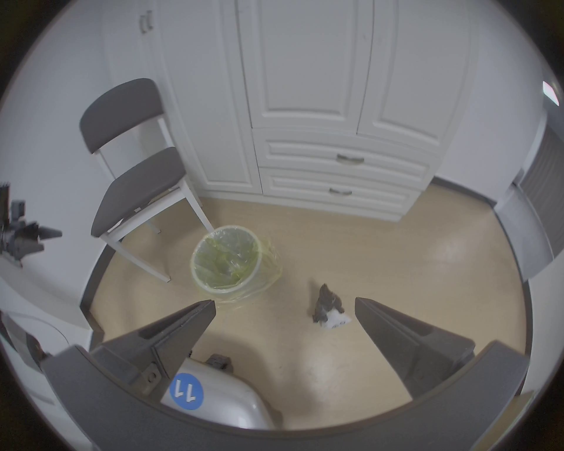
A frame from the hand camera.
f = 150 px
the depth at point [188, 253] in m? 0.718 metres
how far is point [153, 186] from point [156, 252] in real life
Use m. 0.572 metres
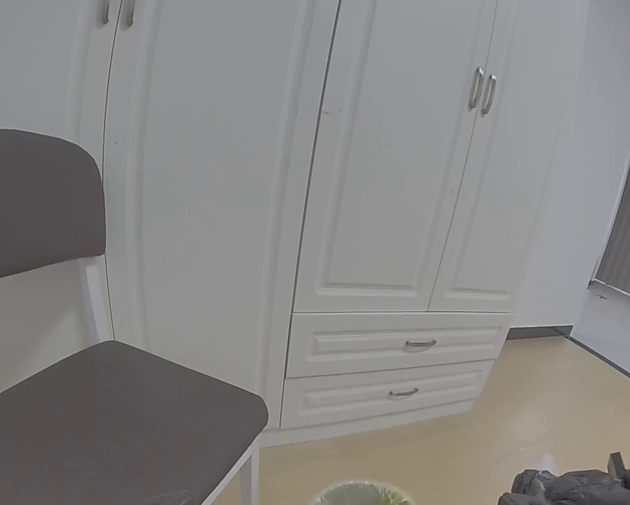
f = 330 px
the depth at point [613, 386] in m? 1.480 metres
how far is point [594, 145] from point [154, 77] in real life
Use m. 2.331 metres
